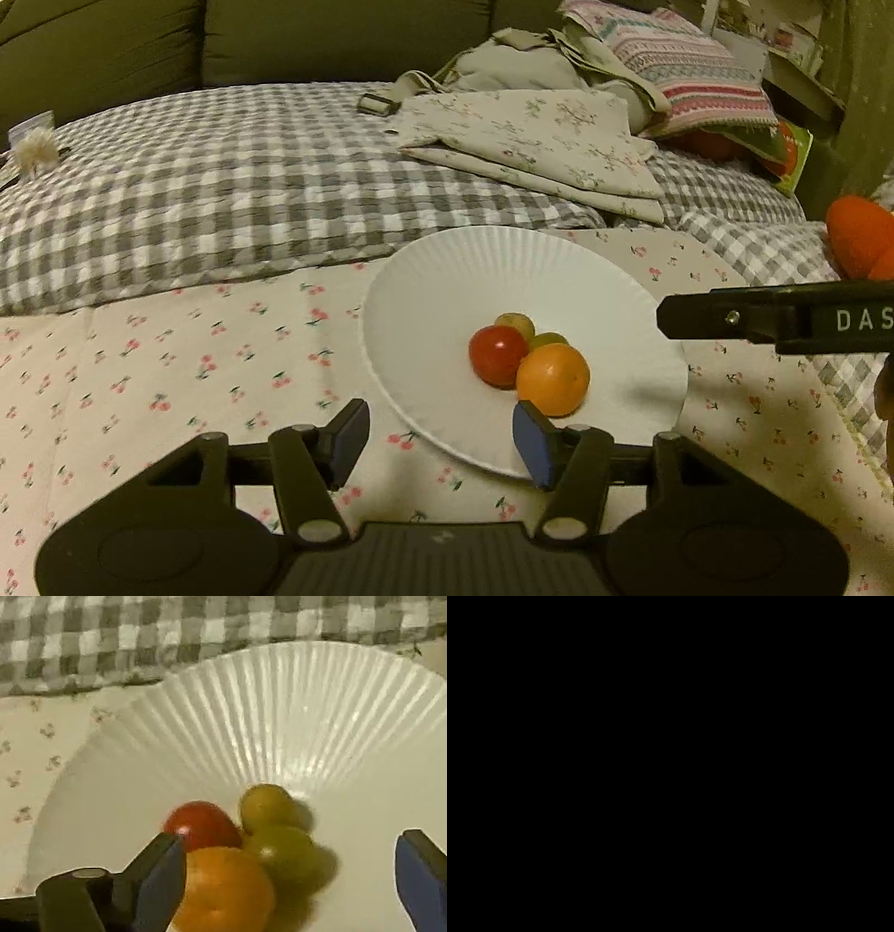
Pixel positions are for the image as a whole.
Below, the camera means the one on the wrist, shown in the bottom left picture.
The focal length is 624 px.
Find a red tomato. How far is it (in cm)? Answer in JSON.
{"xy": [202, 825], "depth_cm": 25.8}
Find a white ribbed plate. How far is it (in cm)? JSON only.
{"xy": [332, 695], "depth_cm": 31.0}
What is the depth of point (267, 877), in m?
0.234
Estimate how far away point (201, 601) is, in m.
0.389
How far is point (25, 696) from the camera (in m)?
0.426
